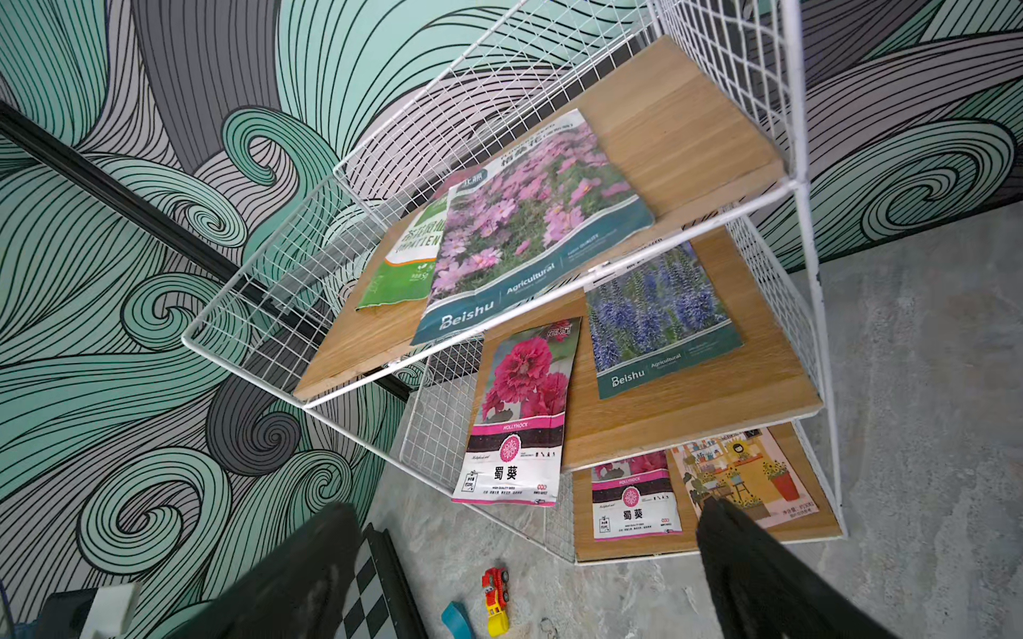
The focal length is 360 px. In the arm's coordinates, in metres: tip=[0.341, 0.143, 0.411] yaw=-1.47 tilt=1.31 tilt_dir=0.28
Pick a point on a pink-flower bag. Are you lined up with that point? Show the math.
Pink-flower bag: at (532, 221)
Going straight down, the gripper lands: below the picture
Gap right in the picture ≈ 0.008 m
Gap up in the picture ≈ 0.128 m
Picture right, in the arm's axes = (cos(yaw), sin(yaw)) = (cos(-1.47), sin(-1.47)) = (0.101, -0.995)
Picture up, in the arm's axes = (-sin(yaw), cos(yaw)) = (0.995, 0.101)
Move = gap right × picture right + gap up × picture up = 0.008 × (0.101, -0.995) + 0.128 × (0.995, 0.101) = (0.128, 0.005) m
Goal = tip + move = (0.341, 0.143) + (0.128, 0.005) = (0.469, 0.148) m
Distance to move = √(0.128² + 0.005²) = 0.128 m
Lined up (within 0.02 m)? 0.128 ≥ 0.02, so no
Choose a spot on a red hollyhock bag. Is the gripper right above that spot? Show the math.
Red hollyhock bag: at (526, 398)
Going straight down, the gripper lands: below the picture
Gap right in the picture ≈ -0.100 m
Gap up in the picture ≈ 0.156 m
Picture right, in the arm's axes = (cos(yaw), sin(yaw)) = (cos(-1.47), sin(-1.47)) = (0.101, -0.995)
Picture up, in the arm's axes = (-sin(yaw), cos(yaw)) = (0.995, 0.101)
Move = gap right × picture right + gap up × picture up = -0.100 × (0.101, -0.995) + 0.156 × (0.995, 0.101) = (0.145, 0.115) m
Goal = tip + move = (0.341, 0.143) + (0.145, 0.115) = (0.486, 0.258) m
Distance to move = √(0.145² + 0.115²) = 0.185 m
Lined up (within 0.02 m)? 0.185 ≥ 0.02, so no
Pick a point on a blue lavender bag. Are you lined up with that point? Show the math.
Blue lavender bag: at (653, 316)
Going straight down, the gripper lands: below the picture
Gap right in the picture ≈ 0.029 m
Gap up in the picture ≈ 0.186 m
Picture right, in the arm's axes = (cos(yaw), sin(yaw)) = (cos(-1.47), sin(-1.47)) = (0.101, -0.995)
Picture up, in the arm's axes = (-sin(yaw), cos(yaw)) = (0.995, 0.101)
Move = gap right × picture right + gap up × picture up = 0.029 × (0.101, -0.995) + 0.186 × (0.995, 0.101) = (0.188, -0.010) m
Goal = tip + move = (0.341, 0.143) + (0.188, -0.010) = (0.529, 0.133) m
Distance to move = √(0.188² + (-0.010)²) = 0.188 m
Lined up (within 0.02 m)? 0.188 ≥ 0.02, so no
